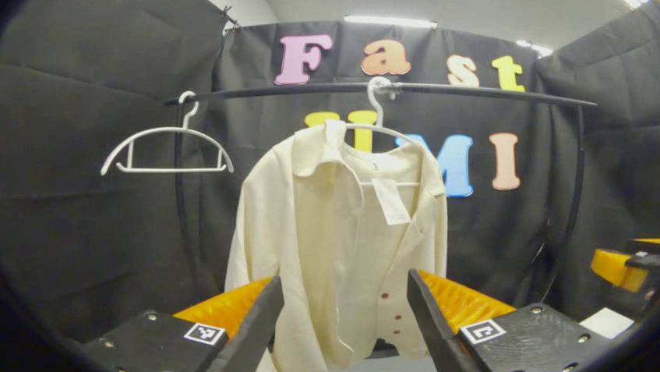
Find the distance between the surface at (523, 163) and the camera. I need it in inches. A rough figure will do. Leave out the unit. 41
Give an estimate of the distance between the surface at (286, 63) and the surface at (156, 84). I need it in inches. A rough figure will do. Leave out the unit. 28
what is distance of the surface at (156, 84) to the camera
I need it in inches. A rough figure will do. Leave out the unit. 31
As seen in the photo, which lies farther from the camera: the surface at (255, 274) or the surface at (286, 63)? surface at (286, 63)
Which is nearest the camera out of the surface at (291, 239) and the surface at (333, 58)? surface at (291, 239)
